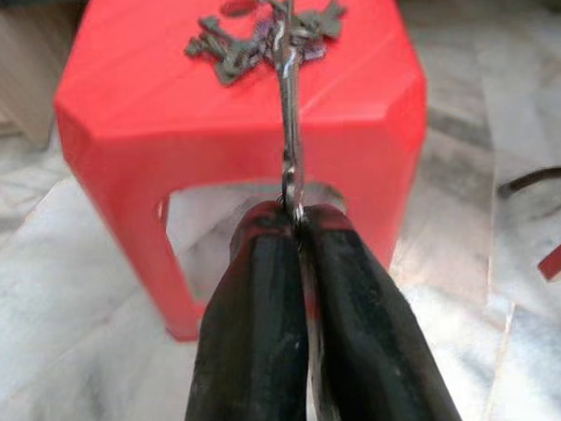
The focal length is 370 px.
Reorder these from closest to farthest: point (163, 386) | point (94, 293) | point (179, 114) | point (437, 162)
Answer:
point (179, 114)
point (163, 386)
point (94, 293)
point (437, 162)

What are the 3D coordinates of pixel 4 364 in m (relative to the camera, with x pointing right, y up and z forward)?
(-0.432, -0.240, 0.592)

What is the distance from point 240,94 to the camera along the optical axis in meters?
0.231

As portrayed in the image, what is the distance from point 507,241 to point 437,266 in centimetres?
14.3

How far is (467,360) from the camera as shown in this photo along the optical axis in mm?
565

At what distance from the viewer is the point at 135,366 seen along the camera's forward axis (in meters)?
0.578

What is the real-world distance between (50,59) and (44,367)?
67.5 centimetres

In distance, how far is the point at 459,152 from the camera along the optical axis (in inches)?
30.65

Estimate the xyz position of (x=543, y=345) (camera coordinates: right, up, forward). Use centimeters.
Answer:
(40.5, -20.8, 57.3)

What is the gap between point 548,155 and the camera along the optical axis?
30.21 inches

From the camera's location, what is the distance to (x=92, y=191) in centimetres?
27.7

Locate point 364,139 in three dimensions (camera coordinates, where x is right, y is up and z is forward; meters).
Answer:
(0.054, 0.045, 0.239)

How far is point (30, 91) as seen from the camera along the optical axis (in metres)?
0.792

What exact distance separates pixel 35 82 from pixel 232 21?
0.737 metres

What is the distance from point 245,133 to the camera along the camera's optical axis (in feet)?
0.752

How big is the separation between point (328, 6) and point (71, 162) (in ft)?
0.712

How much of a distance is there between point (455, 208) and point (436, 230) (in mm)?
66

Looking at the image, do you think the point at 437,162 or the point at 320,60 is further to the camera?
the point at 437,162

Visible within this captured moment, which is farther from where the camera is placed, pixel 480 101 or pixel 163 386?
pixel 480 101

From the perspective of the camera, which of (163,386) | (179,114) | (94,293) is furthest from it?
(94,293)

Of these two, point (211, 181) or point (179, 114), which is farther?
point (211, 181)

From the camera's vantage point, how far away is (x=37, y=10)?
84.1 cm

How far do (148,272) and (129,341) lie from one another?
0.267 m
